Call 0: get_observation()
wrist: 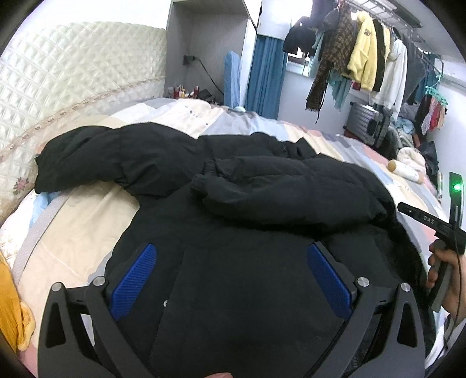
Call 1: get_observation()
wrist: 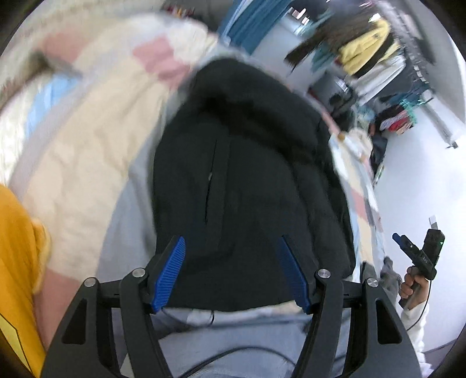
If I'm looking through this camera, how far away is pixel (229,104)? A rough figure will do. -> 343 millimetres
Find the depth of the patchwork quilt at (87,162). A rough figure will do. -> 234 millimetres
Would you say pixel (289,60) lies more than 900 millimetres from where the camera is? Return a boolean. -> True
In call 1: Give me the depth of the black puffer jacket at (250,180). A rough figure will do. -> 320 millimetres
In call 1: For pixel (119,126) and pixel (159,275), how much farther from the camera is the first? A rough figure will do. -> 211 millimetres
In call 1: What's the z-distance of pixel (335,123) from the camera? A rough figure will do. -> 1885 millimetres
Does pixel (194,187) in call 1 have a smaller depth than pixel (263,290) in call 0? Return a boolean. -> False
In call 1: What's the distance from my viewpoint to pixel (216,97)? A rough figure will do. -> 328 millimetres
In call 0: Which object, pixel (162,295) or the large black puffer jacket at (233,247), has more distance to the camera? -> The large black puffer jacket at (233,247)
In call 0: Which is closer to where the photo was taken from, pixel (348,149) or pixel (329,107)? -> Pixel (348,149)
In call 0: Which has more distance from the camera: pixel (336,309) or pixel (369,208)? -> Pixel (369,208)
